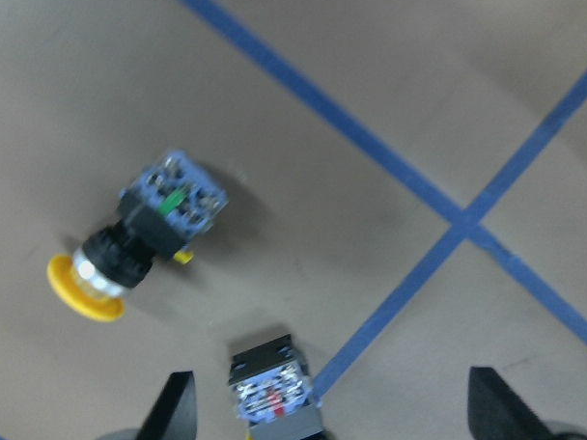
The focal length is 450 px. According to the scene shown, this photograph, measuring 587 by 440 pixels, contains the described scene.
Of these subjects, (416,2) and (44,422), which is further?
(44,422)

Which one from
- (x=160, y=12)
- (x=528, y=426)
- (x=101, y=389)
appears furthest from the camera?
(x=101, y=389)

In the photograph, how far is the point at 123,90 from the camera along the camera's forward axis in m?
0.199

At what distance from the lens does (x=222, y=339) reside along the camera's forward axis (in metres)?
0.223

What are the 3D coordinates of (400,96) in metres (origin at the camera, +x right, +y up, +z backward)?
(0.050, 0.058, -0.209)

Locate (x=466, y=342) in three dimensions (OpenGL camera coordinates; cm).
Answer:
(9.0, -6.4, -23.3)

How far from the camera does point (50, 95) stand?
0.197 meters

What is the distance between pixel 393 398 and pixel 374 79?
16.2 centimetres

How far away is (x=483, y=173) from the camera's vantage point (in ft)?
0.716

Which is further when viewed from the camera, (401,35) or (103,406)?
(103,406)

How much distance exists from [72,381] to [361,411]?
0.147 metres

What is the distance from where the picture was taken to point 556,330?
0.236 m

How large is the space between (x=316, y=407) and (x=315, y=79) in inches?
5.84

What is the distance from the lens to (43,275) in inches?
8.30

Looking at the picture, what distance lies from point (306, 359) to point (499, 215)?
0.120 m

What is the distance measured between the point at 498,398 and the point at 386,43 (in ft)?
0.505

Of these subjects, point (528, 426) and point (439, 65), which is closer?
point (528, 426)

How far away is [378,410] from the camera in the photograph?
0.236m

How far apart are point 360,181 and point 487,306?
0.094 metres

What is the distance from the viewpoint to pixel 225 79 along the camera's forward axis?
0.202 meters

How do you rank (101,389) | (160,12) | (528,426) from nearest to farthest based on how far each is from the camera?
(528,426) → (160,12) → (101,389)

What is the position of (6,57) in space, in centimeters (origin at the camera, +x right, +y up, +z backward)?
(-12.5, 7.1, -19.3)

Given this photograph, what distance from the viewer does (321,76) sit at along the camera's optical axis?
0.205 metres
